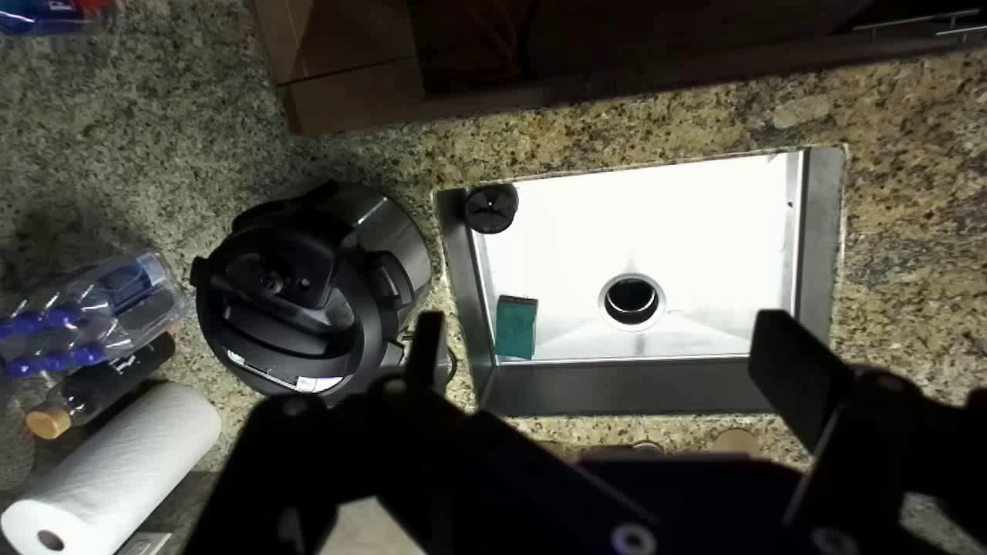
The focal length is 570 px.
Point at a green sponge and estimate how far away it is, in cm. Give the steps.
Pixel: (515, 309)
Endpoints: (513, 356), (517, 297)
Size in pixels = sqrt((517 - 513)**2 + (356 - 297)**2) = 59 px
True size ~ 11.1 cm
Distance from the camera = focal length * true size / size in pixels = 570 * 11.1 / 59 = 107.2 cm
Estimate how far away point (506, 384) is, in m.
1.018
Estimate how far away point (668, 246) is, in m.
0.934
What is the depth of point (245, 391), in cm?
101.8
